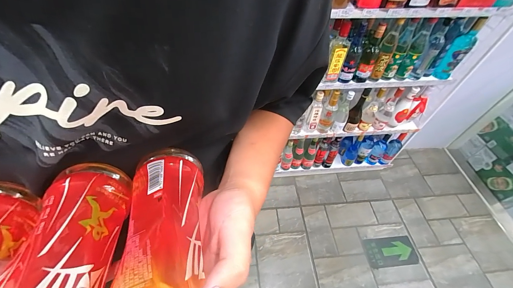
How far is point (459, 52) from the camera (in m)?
0.925
